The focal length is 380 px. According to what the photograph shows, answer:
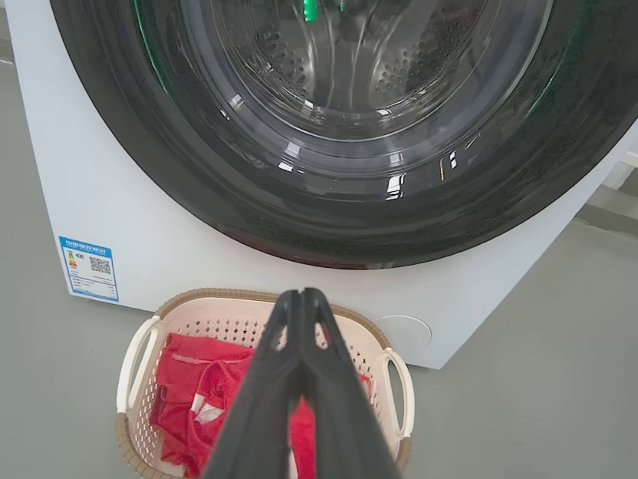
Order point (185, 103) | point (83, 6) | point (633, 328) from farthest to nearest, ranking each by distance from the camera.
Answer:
point (633, 328) → point (185, 103) → point (83, 6)

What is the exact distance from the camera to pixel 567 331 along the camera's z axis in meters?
0.777

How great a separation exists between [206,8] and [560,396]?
760mm

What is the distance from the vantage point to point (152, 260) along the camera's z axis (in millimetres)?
453

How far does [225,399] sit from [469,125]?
36.4 cm

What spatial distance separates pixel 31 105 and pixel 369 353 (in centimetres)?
44.7

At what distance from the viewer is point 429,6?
0.292 m

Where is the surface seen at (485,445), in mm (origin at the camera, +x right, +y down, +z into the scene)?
(234, 291, 528)

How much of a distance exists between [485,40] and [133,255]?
0.430 meters

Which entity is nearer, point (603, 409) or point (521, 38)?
point (521, 38)

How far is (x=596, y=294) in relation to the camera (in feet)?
3.031

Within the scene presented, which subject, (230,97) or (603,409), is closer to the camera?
(230,97)

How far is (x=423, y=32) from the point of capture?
306 millimetres

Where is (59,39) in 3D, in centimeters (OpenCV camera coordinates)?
(-21.7, -16.7, 29.9)

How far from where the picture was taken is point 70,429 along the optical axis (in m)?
0.404

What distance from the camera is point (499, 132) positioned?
32.2 centimetres

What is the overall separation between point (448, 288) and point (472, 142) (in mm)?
204

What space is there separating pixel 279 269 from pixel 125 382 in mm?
199

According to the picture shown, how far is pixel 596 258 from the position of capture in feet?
3.519

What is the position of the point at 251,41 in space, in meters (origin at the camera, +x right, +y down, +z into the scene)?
(-0.059, -0.172, 0.320)

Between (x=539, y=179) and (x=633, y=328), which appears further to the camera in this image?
(x=633, y=328)

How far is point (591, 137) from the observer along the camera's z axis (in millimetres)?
305

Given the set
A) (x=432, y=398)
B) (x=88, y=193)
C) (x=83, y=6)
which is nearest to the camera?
(x=83, y=6)
